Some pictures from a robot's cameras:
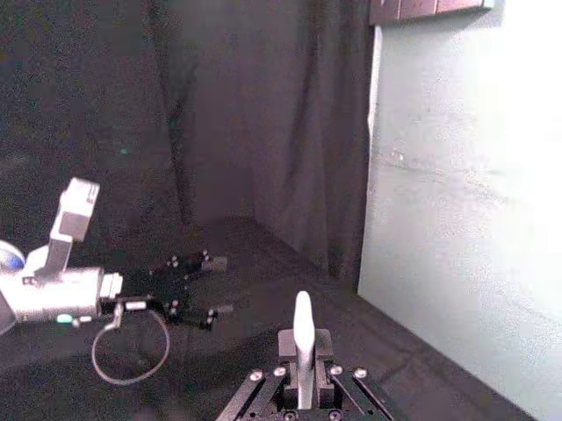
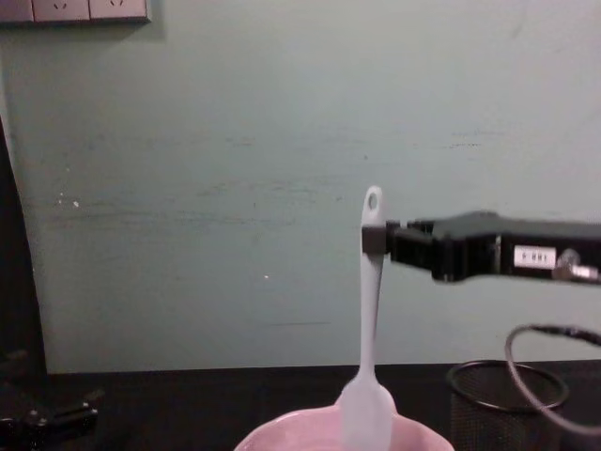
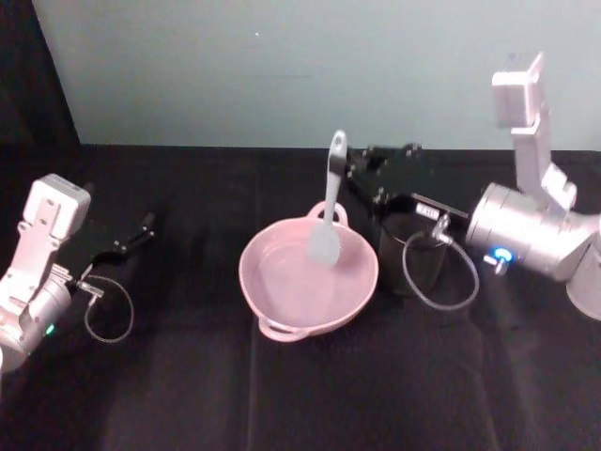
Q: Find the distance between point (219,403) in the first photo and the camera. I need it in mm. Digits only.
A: 402
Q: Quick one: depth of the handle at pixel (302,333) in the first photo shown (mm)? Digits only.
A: 143
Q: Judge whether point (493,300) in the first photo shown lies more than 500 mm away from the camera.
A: yes
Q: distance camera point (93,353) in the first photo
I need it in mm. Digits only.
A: 421
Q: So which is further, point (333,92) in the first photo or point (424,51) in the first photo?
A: point (333,92) in the first photo
